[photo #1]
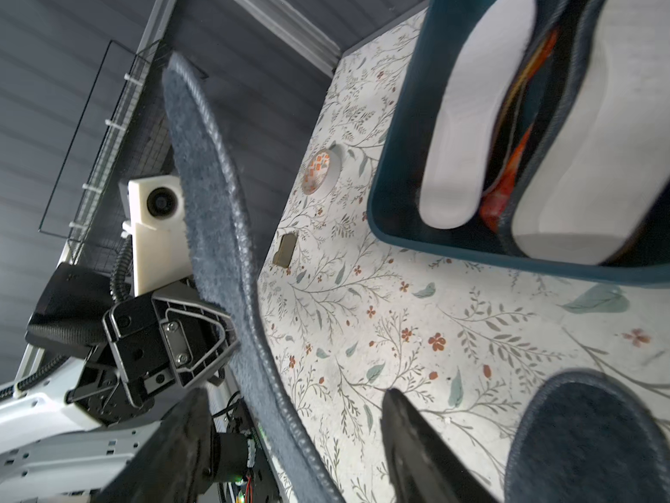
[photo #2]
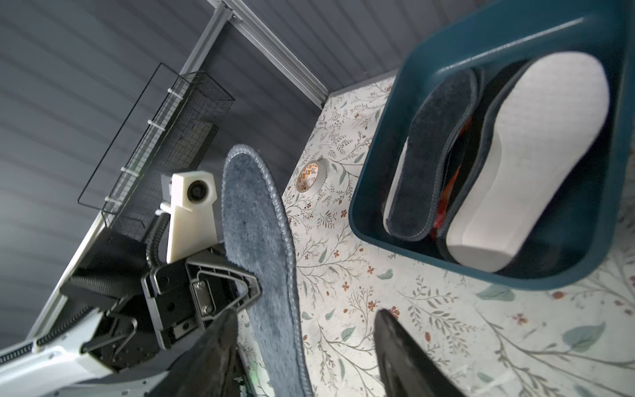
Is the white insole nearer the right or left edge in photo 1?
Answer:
Right
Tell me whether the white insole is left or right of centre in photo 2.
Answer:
Right
